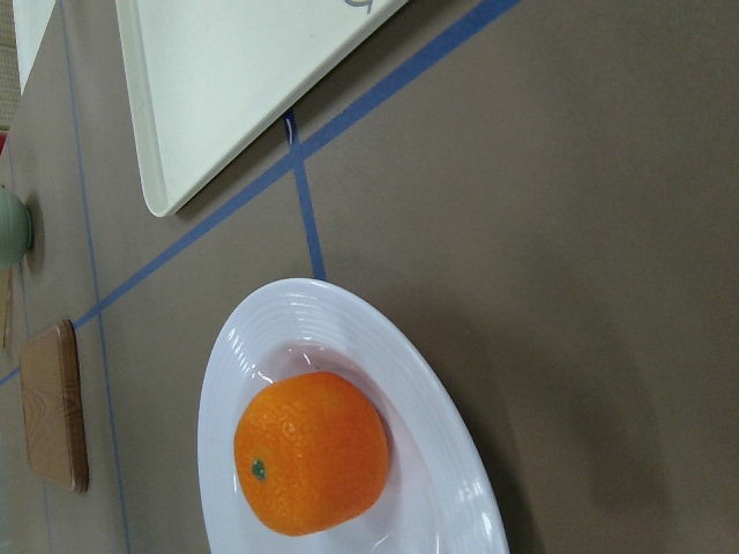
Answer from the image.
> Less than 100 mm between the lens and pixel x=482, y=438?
No.
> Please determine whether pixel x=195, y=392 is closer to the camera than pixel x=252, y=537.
No.
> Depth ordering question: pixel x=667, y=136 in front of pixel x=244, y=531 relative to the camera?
Yes.
